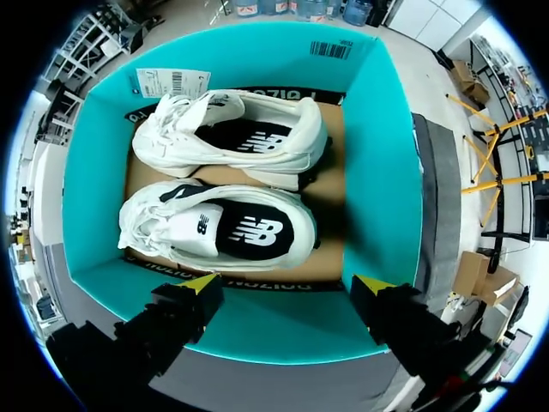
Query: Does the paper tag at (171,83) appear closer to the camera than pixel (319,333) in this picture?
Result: no
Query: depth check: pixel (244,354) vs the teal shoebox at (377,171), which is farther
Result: teal shoebox at (377,171)
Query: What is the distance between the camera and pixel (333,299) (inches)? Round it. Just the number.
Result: 8
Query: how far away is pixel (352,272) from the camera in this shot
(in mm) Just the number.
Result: 199
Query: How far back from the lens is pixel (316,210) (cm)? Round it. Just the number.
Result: 24
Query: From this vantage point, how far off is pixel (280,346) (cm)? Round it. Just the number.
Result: 11
